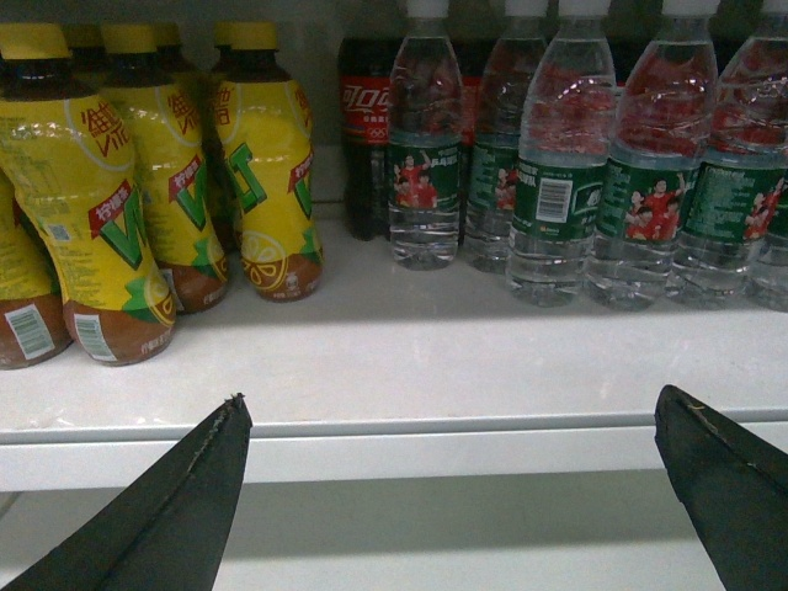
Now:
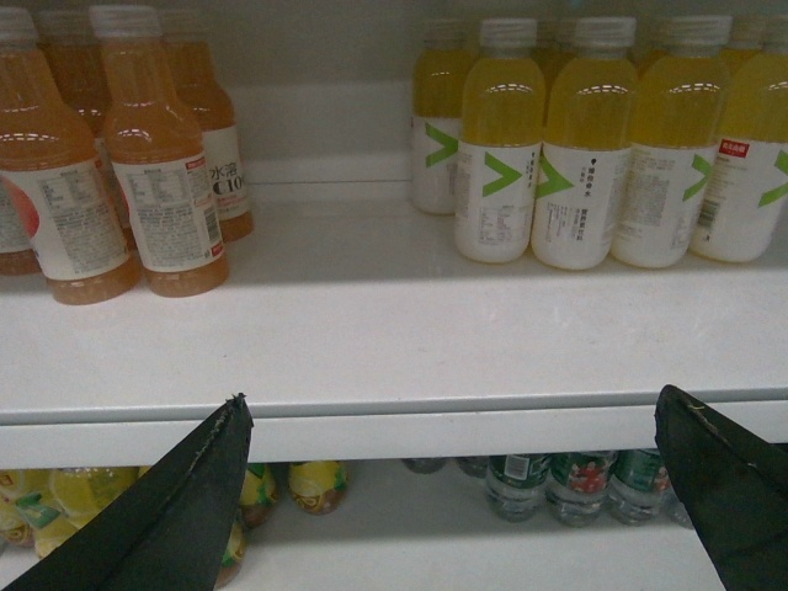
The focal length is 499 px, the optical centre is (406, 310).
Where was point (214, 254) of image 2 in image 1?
out of view
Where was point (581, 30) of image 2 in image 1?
out of view
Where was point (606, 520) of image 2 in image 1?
[670, 306]
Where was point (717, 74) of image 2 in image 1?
out of view
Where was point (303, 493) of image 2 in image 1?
[259, 258]
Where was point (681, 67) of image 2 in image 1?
out of view
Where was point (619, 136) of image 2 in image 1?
out of view
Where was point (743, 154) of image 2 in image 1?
out of view
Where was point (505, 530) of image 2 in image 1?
[535, 315]
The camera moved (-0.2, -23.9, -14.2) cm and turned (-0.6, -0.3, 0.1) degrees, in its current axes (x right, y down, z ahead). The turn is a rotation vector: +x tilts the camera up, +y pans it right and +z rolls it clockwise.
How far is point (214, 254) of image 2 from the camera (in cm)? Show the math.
In image 1: out of view, so can't triangulate
Estimated depth: about 38.8 cm
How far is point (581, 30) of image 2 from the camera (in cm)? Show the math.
In image 1: out of view, so can't triangulate
Estimated depth: about 33.9 cm
